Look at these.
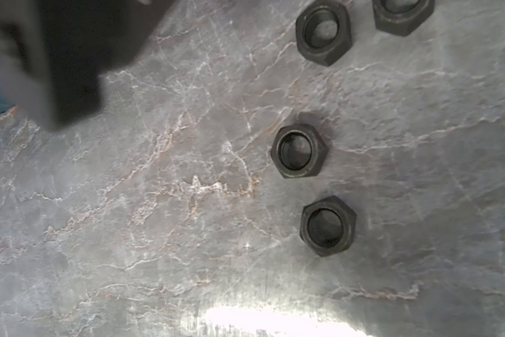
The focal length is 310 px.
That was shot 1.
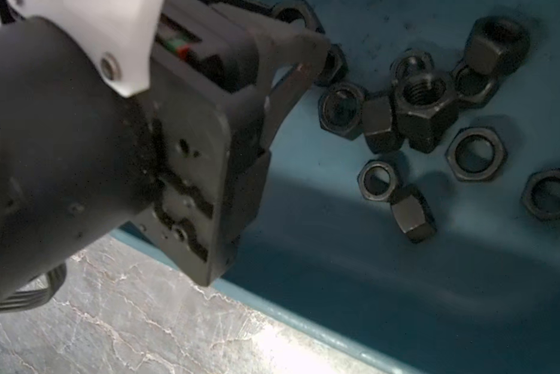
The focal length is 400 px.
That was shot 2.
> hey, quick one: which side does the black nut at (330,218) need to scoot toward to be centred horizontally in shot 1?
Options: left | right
left
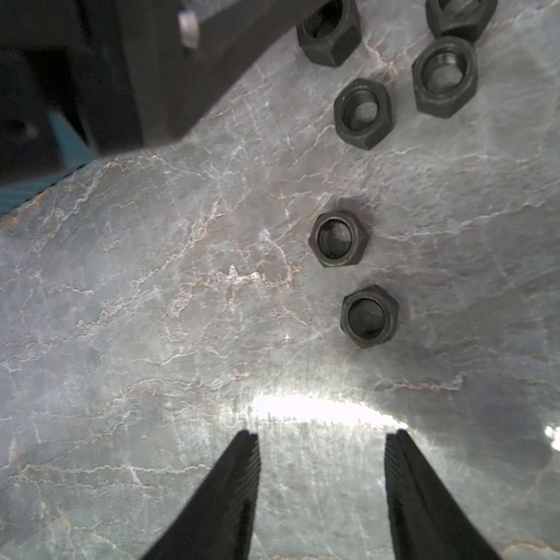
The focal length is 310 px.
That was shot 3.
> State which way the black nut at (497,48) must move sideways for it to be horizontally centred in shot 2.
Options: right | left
left
